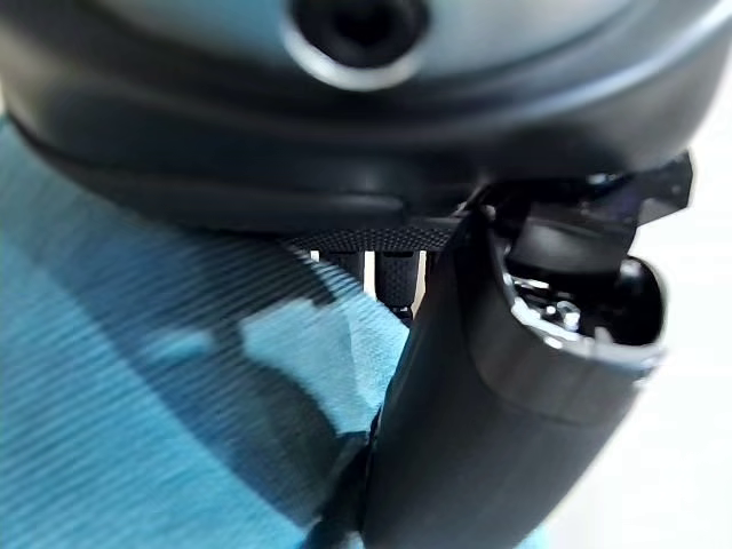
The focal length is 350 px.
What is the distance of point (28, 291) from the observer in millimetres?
72

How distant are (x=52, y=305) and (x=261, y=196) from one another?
53 mm

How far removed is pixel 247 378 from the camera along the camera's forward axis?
8.5 centimetres

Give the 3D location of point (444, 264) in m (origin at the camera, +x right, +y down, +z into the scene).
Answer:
(0.012, -0.005, 0.070)

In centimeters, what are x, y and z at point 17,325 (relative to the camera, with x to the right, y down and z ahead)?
(-7.4, 0.8, 6.9)

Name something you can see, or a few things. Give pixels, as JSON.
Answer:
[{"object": "ribbed blue cloth", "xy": [137, 400]}]

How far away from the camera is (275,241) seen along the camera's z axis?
91 mm

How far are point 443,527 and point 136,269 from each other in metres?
0.090

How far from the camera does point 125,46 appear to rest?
0.136ft

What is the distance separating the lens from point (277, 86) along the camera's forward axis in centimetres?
4.5

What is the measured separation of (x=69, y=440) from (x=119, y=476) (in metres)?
0.012

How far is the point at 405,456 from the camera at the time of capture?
0.078 metres

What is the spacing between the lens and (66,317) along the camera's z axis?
0.239ft

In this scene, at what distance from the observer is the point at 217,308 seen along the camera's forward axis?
0.277 feet

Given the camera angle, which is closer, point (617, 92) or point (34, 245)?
point (617, 92)

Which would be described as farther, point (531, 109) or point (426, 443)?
point (426, 443)

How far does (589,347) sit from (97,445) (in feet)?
0.307
